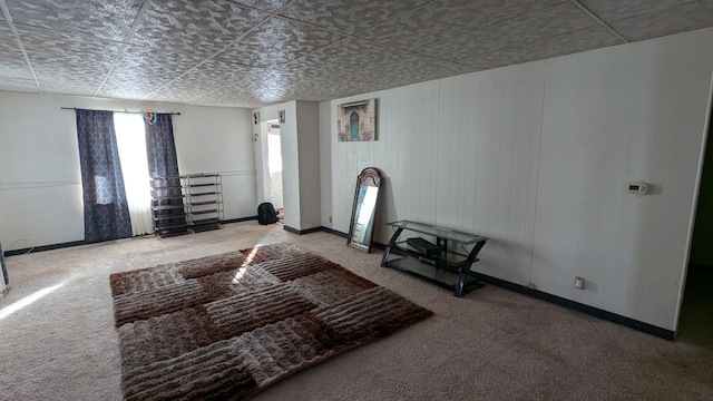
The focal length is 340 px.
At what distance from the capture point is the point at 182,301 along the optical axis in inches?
127

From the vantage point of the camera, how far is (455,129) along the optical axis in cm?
373

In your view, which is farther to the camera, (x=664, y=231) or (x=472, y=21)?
(x=664, y=231)

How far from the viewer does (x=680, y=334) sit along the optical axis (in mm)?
2594

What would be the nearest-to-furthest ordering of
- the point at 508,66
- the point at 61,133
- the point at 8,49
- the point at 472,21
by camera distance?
1. the point at 472,21
2. the point at 8,49
3. the point at 508,66
4. the point at 61,133

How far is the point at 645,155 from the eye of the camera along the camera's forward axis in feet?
8.26

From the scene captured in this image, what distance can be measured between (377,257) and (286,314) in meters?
1.80

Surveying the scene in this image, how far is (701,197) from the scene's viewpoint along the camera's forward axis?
396 centimetres

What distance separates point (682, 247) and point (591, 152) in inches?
35.6

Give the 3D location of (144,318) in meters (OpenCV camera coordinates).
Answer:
(-1.82, 1.01, 2.93)

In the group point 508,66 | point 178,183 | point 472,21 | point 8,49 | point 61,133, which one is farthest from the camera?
point 178,183

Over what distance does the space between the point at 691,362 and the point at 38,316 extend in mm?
5047

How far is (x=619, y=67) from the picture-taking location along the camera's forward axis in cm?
259

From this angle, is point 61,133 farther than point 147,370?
Yes

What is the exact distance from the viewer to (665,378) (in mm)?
2131

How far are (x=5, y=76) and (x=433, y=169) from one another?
4542 mm

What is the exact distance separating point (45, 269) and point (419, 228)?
179 inches

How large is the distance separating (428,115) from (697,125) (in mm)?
2272

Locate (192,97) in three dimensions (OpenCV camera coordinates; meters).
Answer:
(-2.39, -1.50, 4.98)

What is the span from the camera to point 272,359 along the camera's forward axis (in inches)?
92.0

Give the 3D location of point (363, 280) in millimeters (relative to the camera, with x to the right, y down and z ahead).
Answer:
(79, 865, 3721)

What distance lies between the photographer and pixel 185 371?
2207mm

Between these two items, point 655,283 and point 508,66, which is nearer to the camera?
point 655,283
